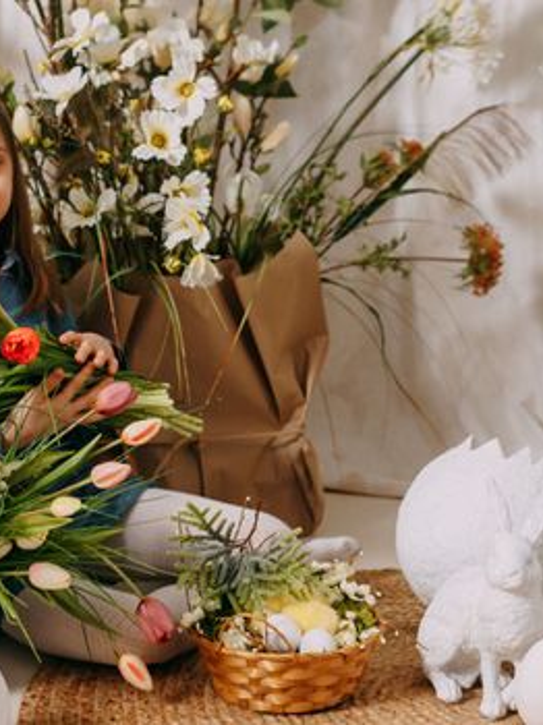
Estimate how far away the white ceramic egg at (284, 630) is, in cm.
143.0
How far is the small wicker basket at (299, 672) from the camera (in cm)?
143.0
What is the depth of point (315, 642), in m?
1.42
